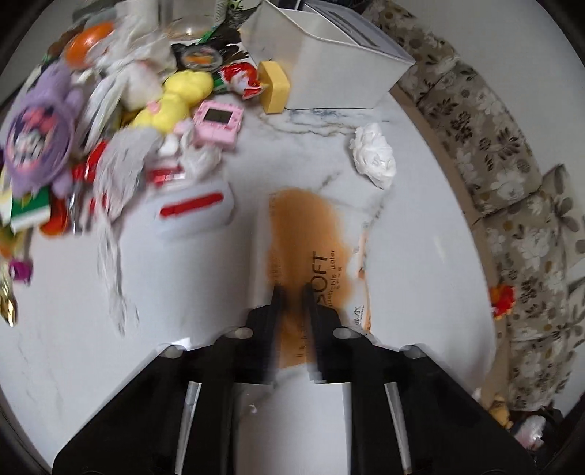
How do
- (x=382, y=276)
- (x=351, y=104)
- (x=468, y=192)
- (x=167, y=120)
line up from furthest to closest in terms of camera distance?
1. (x=468, y=192)
2. (x=351, y=104)
3. (x=382, y=276)
4. (x=167, y=120)

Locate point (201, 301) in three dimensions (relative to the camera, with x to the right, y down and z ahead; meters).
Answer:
(-0.068, 0.047, 0.151)

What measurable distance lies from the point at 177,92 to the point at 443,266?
346mm

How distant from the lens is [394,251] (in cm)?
21.6

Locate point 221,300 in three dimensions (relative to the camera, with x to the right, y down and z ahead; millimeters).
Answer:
(-54, 46, 156)

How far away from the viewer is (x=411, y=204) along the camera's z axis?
24.4cm

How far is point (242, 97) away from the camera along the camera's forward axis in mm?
214

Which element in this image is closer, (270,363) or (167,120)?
(270,363)

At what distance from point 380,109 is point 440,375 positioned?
1.141 feet

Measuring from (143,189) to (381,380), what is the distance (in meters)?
0.204

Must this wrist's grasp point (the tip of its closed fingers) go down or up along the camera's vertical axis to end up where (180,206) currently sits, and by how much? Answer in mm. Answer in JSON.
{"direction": "up", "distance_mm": 59}

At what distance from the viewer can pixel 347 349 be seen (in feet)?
0.234

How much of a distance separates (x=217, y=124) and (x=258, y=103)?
7.4 cm

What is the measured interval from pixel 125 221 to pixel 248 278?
0.376 feet

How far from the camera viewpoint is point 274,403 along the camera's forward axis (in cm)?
14.3

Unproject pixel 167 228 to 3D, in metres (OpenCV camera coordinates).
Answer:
(-0.099, -0.007, 0.156)

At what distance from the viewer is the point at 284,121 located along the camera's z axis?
0.220 meters

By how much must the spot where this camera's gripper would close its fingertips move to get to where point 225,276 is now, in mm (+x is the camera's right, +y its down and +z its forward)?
(-52, -6, 31)

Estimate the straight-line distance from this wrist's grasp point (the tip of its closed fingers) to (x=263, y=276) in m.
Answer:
0.046

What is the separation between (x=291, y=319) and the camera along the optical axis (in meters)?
0.115

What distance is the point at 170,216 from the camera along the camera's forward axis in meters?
0.156

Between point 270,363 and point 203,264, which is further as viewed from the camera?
point 203,264

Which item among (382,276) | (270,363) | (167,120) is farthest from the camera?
(382,276)

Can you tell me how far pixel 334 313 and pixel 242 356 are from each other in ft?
0.142

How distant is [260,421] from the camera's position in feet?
0.440

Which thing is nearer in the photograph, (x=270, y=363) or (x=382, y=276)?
(x=270, y=363)

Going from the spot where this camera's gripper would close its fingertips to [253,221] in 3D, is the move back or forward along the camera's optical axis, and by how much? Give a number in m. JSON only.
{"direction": "forward", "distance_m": 0.049}
